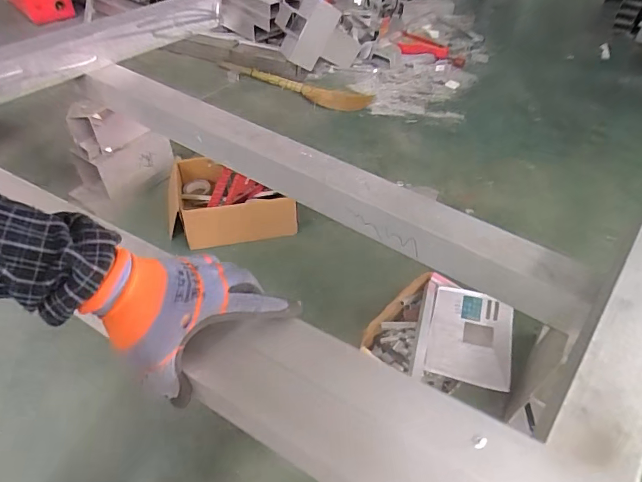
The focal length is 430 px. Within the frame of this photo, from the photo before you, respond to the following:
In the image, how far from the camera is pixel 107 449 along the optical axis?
3.426 ft

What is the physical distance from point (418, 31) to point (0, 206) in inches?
105.10

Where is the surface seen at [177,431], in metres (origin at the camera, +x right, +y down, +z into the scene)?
(-0.344, 0.457, 1.036)

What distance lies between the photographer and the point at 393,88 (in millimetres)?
2143

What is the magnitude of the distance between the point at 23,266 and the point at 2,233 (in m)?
0.027

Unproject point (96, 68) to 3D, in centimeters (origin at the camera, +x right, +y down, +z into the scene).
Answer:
(-66.8, -51.2, 128.7)

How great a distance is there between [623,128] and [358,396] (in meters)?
1.950

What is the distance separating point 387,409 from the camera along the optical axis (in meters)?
0.346

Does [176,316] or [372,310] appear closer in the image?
[176,316]

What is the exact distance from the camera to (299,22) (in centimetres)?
213.3

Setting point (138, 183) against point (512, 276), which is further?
point (138, 183)

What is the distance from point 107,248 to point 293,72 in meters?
2.042

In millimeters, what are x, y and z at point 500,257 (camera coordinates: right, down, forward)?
(355, 32, 853)

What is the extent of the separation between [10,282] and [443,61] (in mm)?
2366

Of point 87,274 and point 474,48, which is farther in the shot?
point 474,48

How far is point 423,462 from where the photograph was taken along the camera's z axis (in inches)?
12.50

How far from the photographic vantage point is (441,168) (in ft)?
5.962

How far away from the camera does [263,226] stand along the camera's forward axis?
1.402 metres

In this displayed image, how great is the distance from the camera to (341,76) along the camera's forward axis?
2198mm

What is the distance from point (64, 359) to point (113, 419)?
0.210 m

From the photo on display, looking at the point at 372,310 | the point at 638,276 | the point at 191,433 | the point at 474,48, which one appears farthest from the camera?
the point at 474,48

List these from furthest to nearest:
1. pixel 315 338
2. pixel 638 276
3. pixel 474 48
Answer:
pixel 474 48, pixel 638 276, pixel 315 338

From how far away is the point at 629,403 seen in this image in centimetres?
55.8
